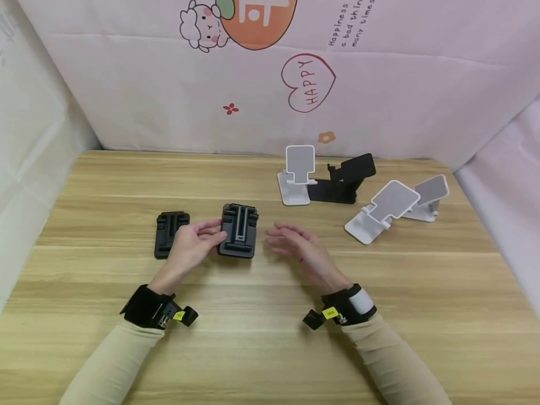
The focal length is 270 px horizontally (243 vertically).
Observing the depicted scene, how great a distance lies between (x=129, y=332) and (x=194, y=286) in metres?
0.166

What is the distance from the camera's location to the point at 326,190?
66.0 cm

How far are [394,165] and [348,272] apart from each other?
0.402 metres

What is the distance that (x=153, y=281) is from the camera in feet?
1.280

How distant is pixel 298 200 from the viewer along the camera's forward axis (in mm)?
658

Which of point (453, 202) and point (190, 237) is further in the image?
point (453, 202)

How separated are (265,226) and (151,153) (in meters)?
0.396

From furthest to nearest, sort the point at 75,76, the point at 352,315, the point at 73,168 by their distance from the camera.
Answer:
the point at 73,168 > the point at 75,76 > the point at 352,315

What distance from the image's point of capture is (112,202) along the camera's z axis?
1.919 feet

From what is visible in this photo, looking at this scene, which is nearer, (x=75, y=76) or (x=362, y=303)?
(x=362, y=303)

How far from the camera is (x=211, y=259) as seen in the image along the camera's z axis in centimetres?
55.6

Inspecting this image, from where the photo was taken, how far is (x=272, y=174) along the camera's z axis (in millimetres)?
701

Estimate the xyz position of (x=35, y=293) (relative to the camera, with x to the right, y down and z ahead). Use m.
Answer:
(-0.438, 0.190, 0.456)

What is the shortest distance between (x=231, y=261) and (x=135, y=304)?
223mm

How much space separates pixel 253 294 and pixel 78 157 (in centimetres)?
59.9

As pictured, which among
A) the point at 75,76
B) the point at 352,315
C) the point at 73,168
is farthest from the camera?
the point at 73,168

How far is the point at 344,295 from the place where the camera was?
441 mm

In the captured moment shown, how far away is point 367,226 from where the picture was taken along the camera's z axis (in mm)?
641

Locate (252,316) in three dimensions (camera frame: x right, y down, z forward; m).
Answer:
(-0.033, 0.231, 0.486)

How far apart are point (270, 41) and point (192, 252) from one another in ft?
1.439

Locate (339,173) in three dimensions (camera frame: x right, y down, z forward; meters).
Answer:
(0.160, -0.076, 0.643)

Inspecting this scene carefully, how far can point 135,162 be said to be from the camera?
0.676m

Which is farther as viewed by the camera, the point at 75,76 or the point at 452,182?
the point at 452,182
